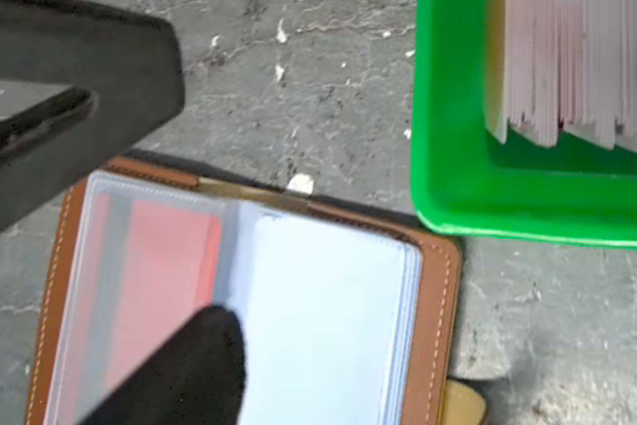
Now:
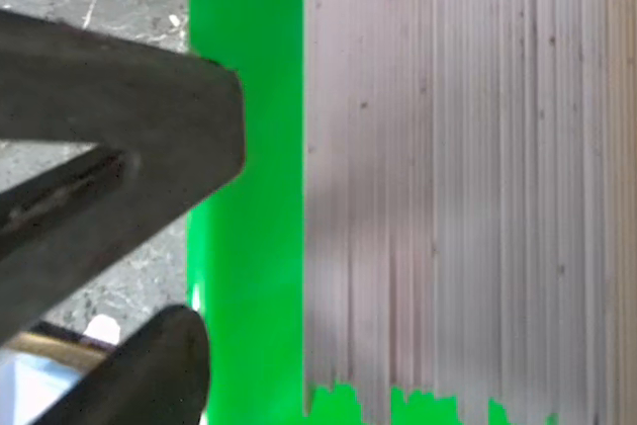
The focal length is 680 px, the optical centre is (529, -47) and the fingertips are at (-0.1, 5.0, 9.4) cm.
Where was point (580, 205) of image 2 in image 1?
out of view
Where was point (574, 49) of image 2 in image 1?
out of view
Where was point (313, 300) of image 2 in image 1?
[511, 72]
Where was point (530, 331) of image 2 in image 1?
out of view
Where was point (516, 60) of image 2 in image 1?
out of view
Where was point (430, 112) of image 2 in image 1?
out of view
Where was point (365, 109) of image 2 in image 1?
out of view
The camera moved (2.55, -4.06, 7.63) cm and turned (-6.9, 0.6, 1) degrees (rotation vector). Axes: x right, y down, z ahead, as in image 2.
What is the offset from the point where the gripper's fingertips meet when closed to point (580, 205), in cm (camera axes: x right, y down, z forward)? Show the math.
Same point in image 1: out of view, so can't triangulate
Depth ≈ 9.2 cm
Right of the camera ≈ 0.7 cm
Down from the camera ≈ 3.2 cm
Offset = (right, down, depth) - fingertips = (0.7, 3.2, 9.2) - (-0.1, 5.0, 9.4) = (0.8, -1.8, -0.2) cm
Would closing now pinch that exact spot? maybe
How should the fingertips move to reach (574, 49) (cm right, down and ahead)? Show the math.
Same point in image 1: out of view, so can't triangulate
Depth ≈ 9.3 cm
Right of the camera = (x - centre x) * depth / focal length = (574 - 529) * 9.3 / 680 = 0.6 cm
Down from the camera = (y - centre y) * depth / focal length = (49 - (-47)) * 9.3 / 680 = 1.3 cm
Offset = (right, down, depth) - fingertips = (0.6, 1.3, 9.3) - (-0.1, 5.0, 9.4) = (0.7, -3.7, -0.1) cm
Would closing now pinch that exact spot? no
